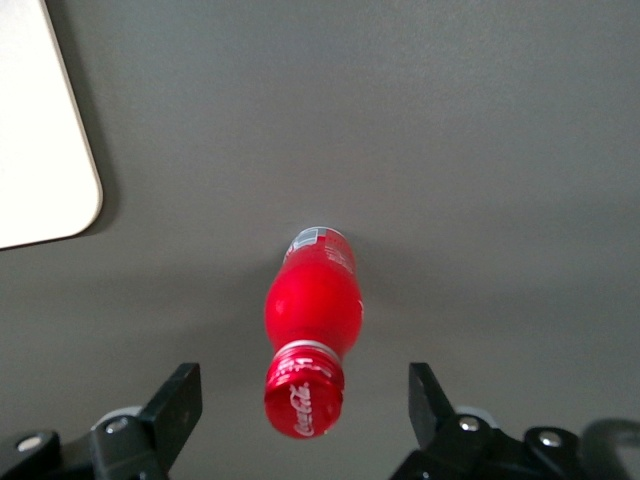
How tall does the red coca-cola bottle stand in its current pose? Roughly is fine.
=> 18 cm.
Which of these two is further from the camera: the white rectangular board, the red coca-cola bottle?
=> The white rectangular board.
